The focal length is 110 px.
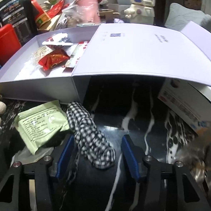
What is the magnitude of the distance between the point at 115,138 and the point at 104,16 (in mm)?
446

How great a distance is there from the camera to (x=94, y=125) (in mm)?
122

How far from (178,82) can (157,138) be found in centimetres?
7.9

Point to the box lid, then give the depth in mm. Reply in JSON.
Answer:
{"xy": [154, 57], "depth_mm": 116}

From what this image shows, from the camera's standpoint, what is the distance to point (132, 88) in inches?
7.15

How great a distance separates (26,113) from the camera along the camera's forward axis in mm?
114

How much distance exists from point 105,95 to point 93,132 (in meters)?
0.077

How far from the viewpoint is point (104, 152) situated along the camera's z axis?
104 millimetres

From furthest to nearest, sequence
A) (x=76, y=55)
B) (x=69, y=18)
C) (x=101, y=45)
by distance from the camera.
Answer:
1. (x=69, y=18)
2. (x=76, y=55)
3. (x=101, y=45)

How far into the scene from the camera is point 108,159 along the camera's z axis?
103 mm

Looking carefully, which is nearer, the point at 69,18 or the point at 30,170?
the point at 30,170

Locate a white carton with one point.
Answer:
(195, 107)

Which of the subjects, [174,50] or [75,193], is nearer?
[75,193]

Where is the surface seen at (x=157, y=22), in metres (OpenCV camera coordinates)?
(0.349, -0.541, 0.506)

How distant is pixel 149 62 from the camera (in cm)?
11.0

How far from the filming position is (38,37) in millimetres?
259

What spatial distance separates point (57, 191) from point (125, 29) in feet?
0.965

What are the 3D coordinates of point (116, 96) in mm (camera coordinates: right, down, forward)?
(18, -14, 172)

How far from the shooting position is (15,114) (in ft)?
0.523

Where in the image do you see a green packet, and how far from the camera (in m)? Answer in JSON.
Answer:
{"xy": [41, 123], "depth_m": 0.117}
